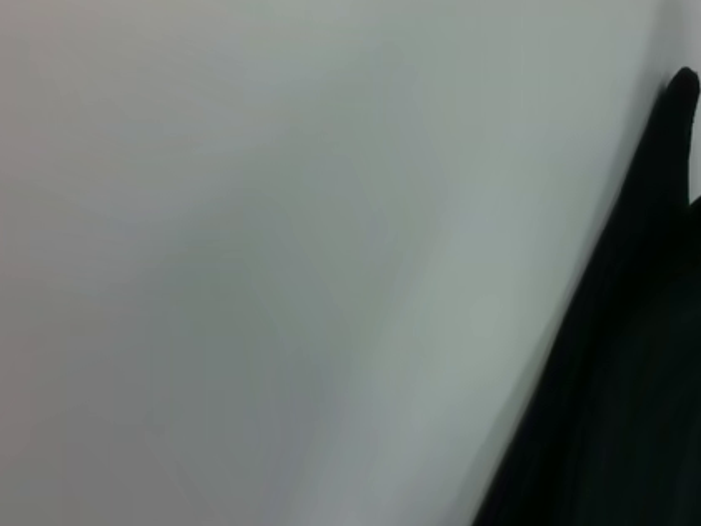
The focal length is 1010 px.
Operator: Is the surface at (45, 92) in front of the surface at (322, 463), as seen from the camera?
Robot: yes
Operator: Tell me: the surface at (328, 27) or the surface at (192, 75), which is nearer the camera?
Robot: surface at (192, 75)
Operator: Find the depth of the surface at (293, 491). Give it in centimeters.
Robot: 13.6
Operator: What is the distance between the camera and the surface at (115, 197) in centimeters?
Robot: 10.0
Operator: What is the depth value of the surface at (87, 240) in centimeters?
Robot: 9.7
